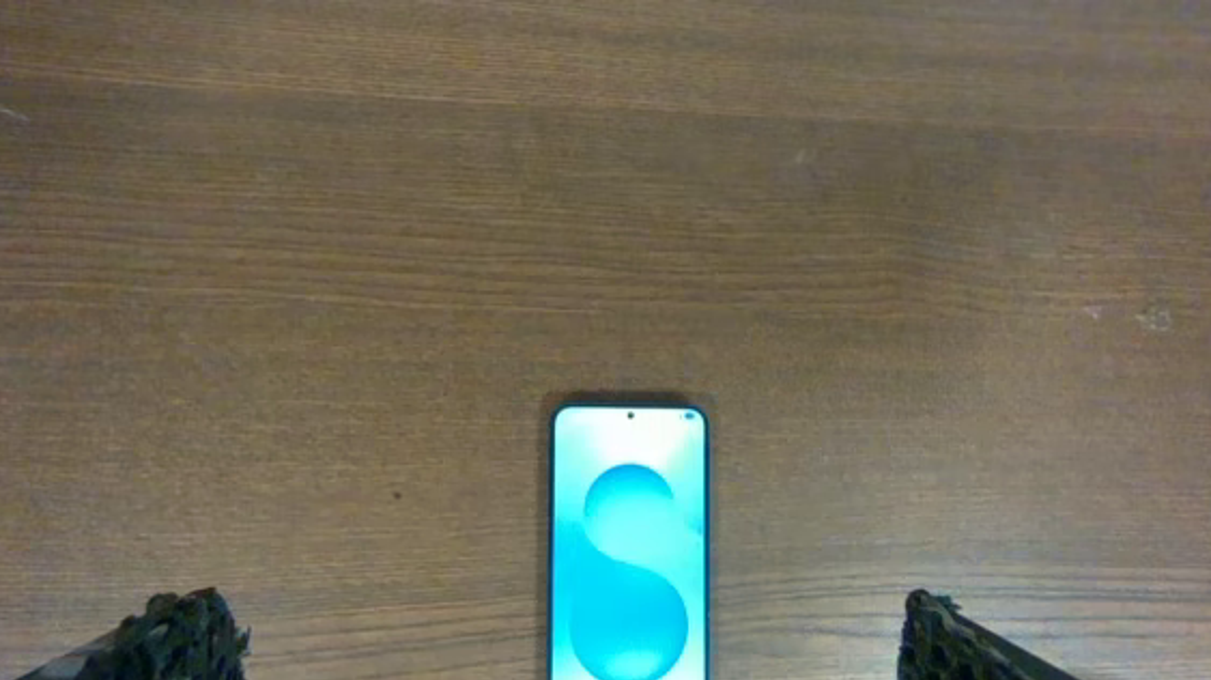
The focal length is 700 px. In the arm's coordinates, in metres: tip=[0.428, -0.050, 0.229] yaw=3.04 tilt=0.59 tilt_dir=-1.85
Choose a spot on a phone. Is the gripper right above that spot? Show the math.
Phone: pixel (631, 450)
Spot straight below the gripper: (520, 520)
Error right in the image ≈ 0.051 m
Error up in the image ≈ 0.033 m
Image right, in the arm's axes = (cos(yaw), sin(yaw)) = (cos(3.04), sin(3.04)) = (-0.995, 0.101)
Image up, in the arm's axes = (-sin(yaw), cos(yaw)) = (-0.101, -0.995)
Move = error right × image right + error up × image up = 0.051 × (-0.995, 0.101) + 0.033 × (-0.101, -0.995) = (-0.054, -0.028) m
Goal = tip + move = (0.428, -0.050) + (-0.054, -0.028) = (0.374, -0.078) m
Length of the move = √((-0.054)² + (-0.028)²) = 0.061 m
Lined up (within 0.02 m)? 0.061 ≥ 0.02, so no
